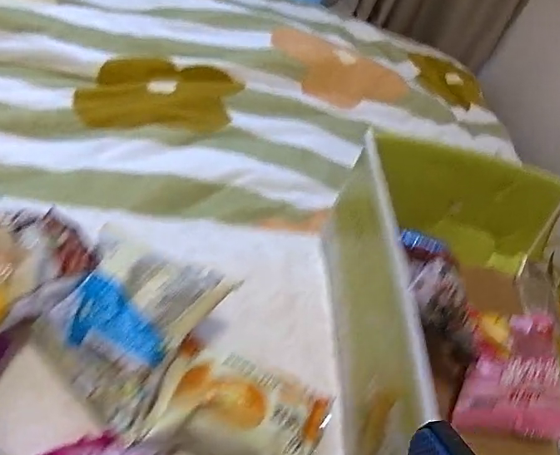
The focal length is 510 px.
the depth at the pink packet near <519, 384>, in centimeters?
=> It's 37.7 centimeters away.
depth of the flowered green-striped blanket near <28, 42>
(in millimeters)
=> That's 818 millimeters.
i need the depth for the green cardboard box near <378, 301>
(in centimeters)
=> It's about 33.8 centimeters away.
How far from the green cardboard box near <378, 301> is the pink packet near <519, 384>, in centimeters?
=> Looks like 15.9 centimeters.
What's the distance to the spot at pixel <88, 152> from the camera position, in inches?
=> Close to 27.8 inches.
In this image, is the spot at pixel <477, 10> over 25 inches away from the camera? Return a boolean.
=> True
